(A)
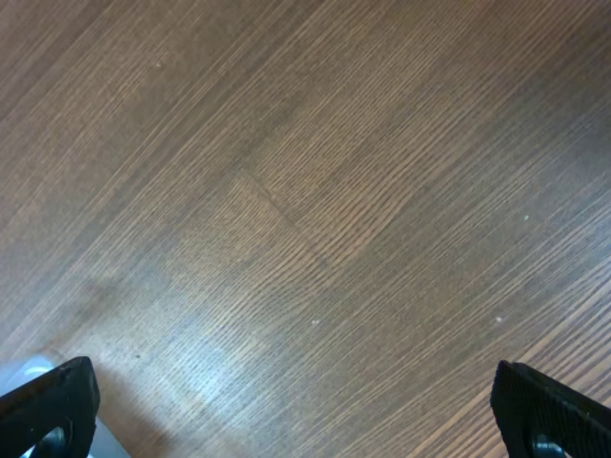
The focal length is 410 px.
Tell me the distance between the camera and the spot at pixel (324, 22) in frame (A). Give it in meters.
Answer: 0.288 m.
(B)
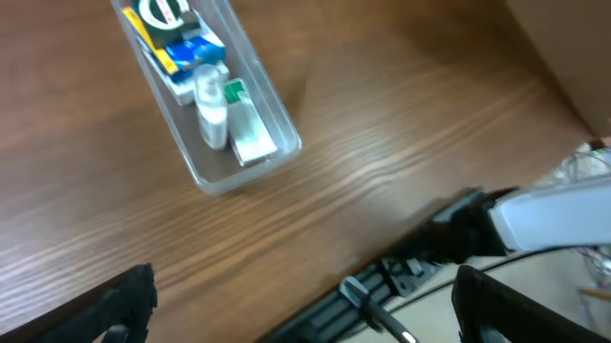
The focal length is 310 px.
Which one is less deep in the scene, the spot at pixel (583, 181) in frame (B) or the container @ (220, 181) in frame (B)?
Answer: The spot at pixel (583, 181) in frame (B).
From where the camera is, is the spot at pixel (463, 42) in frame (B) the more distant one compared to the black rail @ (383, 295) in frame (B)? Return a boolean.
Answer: True
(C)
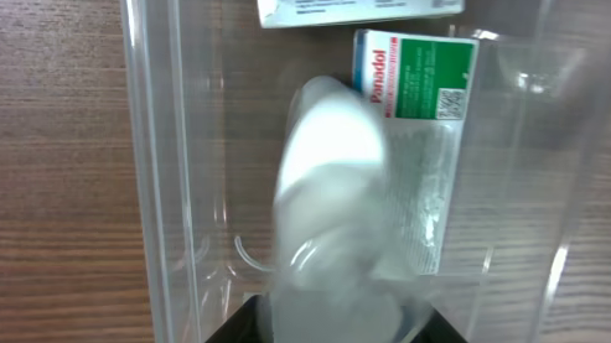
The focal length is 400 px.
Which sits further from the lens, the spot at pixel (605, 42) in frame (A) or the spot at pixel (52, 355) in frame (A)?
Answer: The spot at pixel (52, 355) in frame (A).
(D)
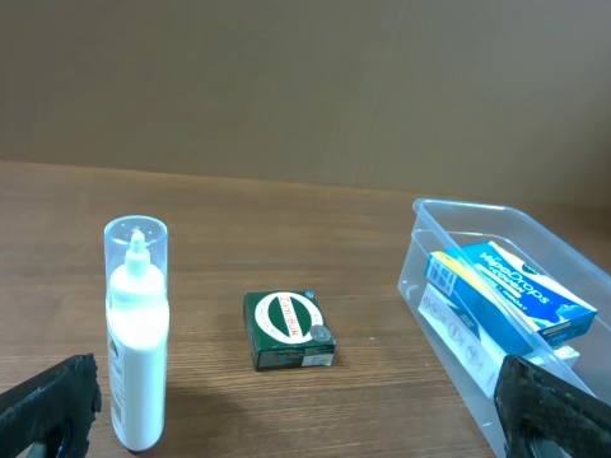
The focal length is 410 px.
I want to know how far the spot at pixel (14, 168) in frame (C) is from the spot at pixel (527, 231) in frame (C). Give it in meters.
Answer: 0.284 m.
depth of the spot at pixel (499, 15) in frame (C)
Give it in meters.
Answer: 0.195 m.
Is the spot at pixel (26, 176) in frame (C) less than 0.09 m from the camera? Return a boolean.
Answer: False
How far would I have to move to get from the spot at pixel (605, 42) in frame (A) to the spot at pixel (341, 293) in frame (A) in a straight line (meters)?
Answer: 0.231 m.
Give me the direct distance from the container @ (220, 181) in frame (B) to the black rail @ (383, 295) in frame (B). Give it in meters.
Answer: 0.278 m.
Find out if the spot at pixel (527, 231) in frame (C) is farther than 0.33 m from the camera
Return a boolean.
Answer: False
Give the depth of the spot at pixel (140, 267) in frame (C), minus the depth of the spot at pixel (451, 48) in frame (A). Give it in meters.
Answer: -0.042 m.
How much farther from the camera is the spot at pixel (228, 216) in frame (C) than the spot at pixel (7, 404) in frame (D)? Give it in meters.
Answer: 0.156 m.
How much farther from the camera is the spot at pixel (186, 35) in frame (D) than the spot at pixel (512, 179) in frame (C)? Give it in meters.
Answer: 0.276 m.
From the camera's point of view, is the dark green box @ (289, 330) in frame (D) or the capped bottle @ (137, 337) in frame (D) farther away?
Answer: The dark green box.
